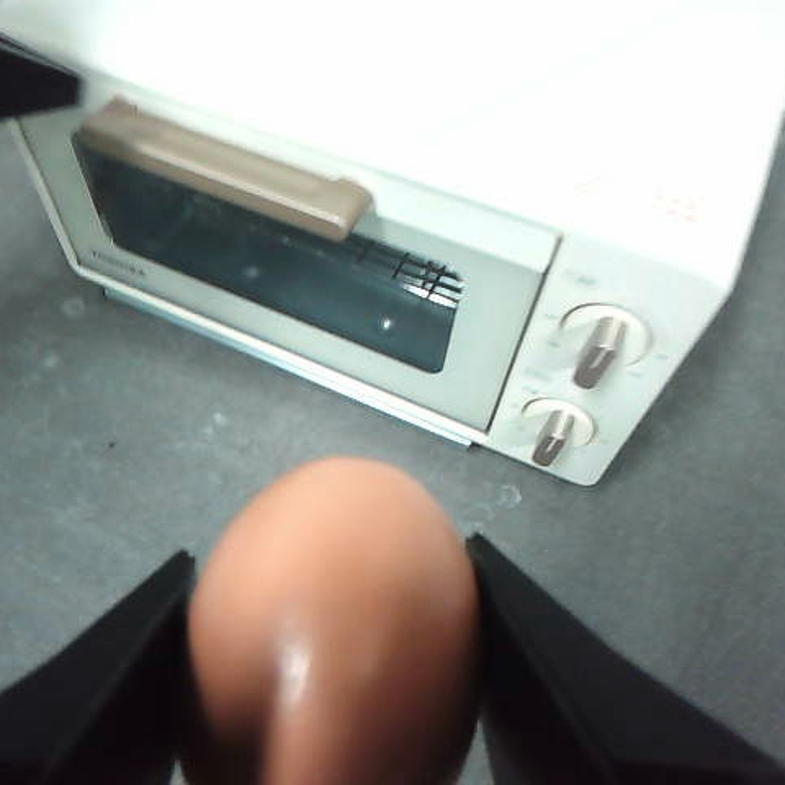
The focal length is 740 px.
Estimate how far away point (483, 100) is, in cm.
32.1
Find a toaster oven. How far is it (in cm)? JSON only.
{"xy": [470, 213], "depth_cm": 30.2}
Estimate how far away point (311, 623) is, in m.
0.084
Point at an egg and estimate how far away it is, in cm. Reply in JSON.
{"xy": [336, 604], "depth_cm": 8.5}
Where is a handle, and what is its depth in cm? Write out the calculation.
Location: (303, 200)
Edge pixels: (214, 196), (232, 145)
Size in the image = √((232 − 214)² + (196 − 145)²) = 54 px
Actual size ≈ 2.4 cm
Depth = focal length × actual size / size in the image = 740 × 2.4 / 54 = 32.9 cm
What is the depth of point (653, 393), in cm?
33.3
